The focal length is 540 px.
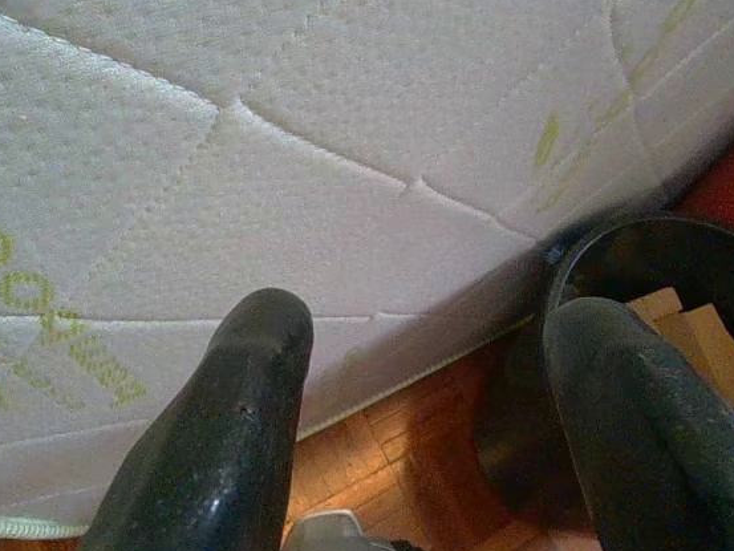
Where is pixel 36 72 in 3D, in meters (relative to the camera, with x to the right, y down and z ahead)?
(-0.075, -0.046, 0.127)

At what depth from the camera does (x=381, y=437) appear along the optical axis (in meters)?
0.619

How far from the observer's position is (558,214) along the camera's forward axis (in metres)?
0.383

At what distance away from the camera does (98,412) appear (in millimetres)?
286

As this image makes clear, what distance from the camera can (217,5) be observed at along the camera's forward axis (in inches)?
5.24

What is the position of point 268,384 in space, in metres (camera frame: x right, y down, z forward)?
(-0.013, 0.015, 0.073)

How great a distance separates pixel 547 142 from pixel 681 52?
0.269ft

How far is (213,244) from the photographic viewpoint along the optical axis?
0.689ft

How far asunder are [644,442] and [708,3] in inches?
10.42

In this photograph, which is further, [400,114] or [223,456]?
[400,114]

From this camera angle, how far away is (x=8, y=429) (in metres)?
0.259

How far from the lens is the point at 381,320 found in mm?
386

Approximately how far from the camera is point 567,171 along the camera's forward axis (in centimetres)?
32.5

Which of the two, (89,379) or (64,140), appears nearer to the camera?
(64,140)

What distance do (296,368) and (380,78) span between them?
122mm

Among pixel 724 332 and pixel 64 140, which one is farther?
pixel 724 332

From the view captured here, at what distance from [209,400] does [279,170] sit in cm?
13.8

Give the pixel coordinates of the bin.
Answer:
[706, 264]
